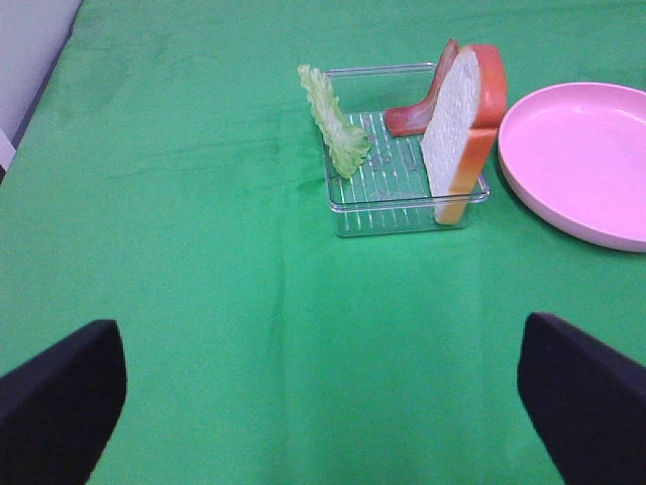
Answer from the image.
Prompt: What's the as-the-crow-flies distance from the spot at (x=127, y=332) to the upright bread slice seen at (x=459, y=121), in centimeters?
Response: 31.0 cm

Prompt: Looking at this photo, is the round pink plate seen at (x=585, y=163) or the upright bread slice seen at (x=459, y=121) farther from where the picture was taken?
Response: the round pink plate

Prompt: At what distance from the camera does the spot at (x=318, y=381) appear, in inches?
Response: 14.3 in

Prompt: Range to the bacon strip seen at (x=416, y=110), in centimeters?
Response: 54.9 cm

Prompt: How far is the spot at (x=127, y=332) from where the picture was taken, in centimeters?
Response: 39.1 cm

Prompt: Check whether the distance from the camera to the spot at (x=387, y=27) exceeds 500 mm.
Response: yes

